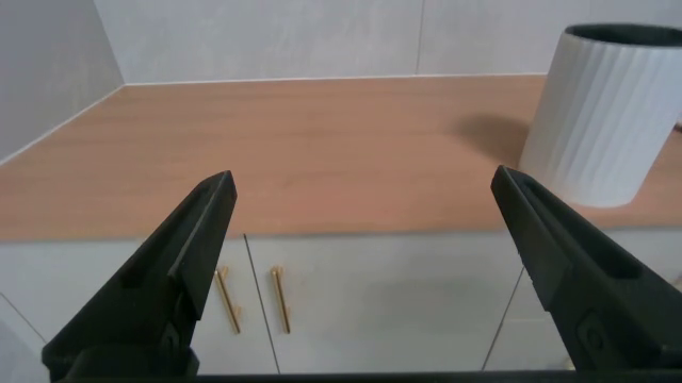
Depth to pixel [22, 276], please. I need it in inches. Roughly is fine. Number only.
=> 20
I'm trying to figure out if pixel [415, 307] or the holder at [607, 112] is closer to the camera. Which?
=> holder at [607, 112]
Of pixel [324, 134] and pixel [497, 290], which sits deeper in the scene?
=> pixel [324, 134]
